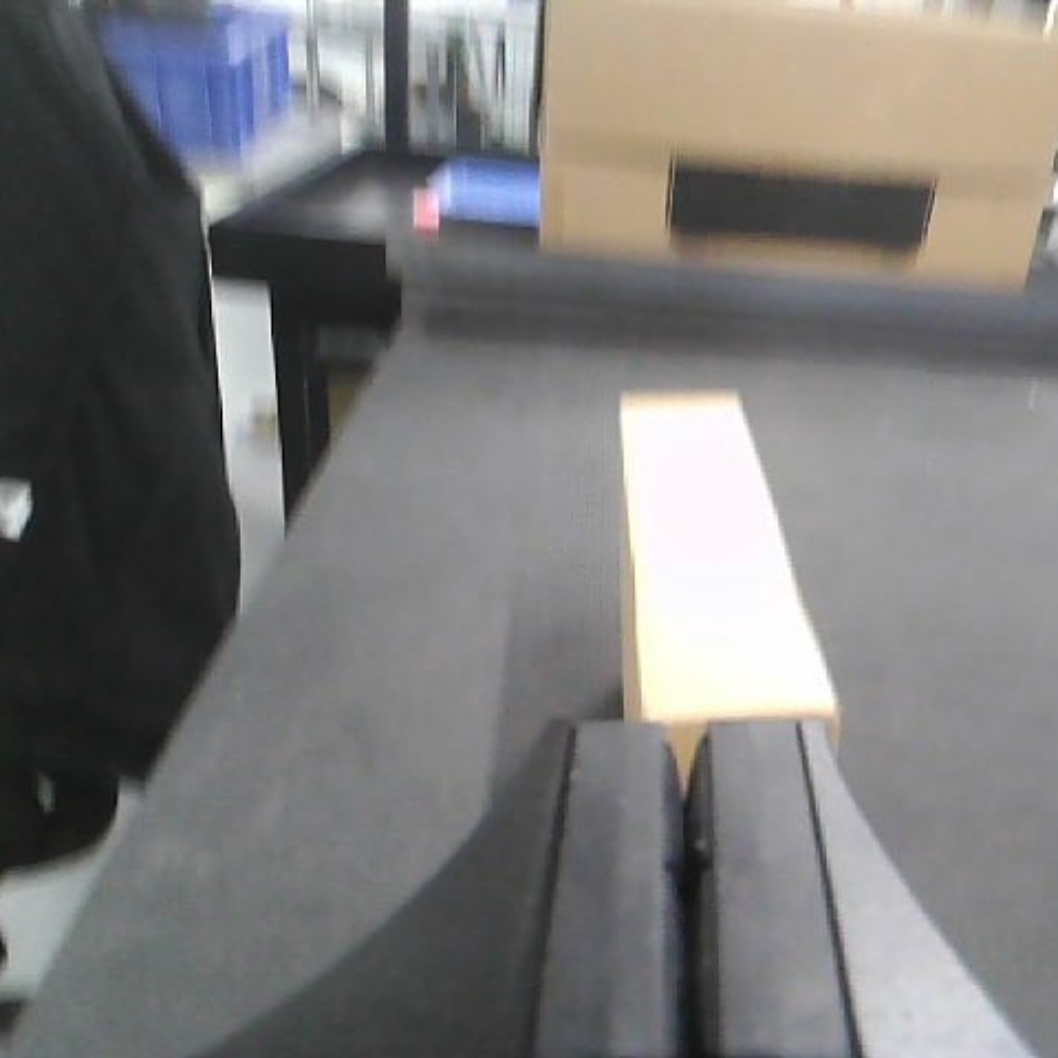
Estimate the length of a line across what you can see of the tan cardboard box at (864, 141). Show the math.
Actual size ≈ 45.5 cm
Opposite edges: (545, 114), (1054, 158)
Size in pixels = √((1054 - 545)² + (158 - 114)²) = 511 px
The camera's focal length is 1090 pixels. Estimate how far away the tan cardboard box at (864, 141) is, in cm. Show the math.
Depth = focal length · actual size / size in pixels = 1090 · 45.5 / 511 = 97.1 cm
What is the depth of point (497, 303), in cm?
98.3
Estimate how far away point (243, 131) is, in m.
1.520
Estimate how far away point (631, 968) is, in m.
0.073
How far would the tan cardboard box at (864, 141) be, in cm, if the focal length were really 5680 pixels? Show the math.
Depth = focal length · actual size / size in pixels = 5680 · 45.5 / 511 = 505.8 cm
